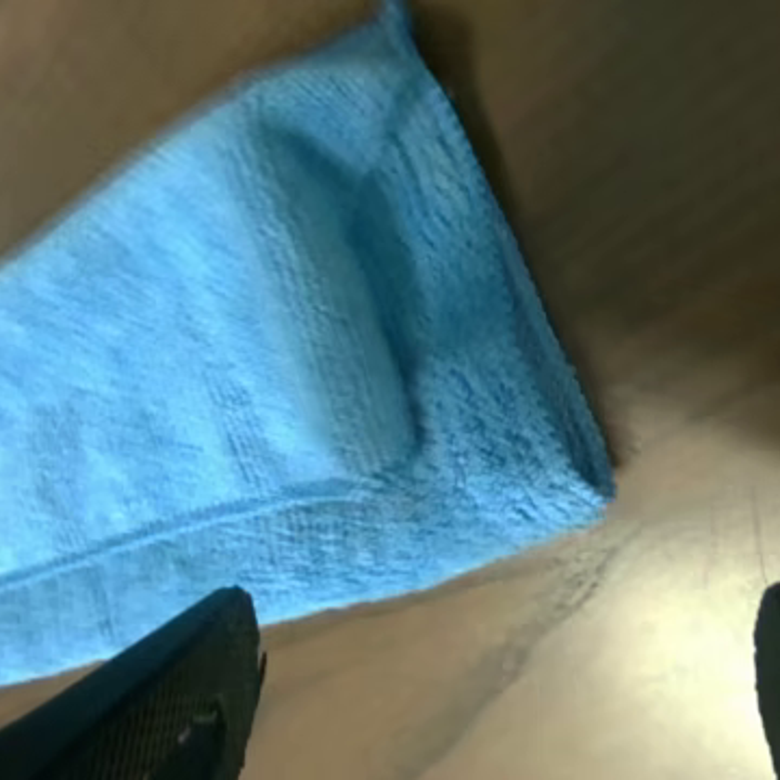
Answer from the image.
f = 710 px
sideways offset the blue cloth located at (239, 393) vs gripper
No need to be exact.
left: 5cm
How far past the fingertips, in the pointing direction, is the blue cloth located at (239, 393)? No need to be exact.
about 6cm
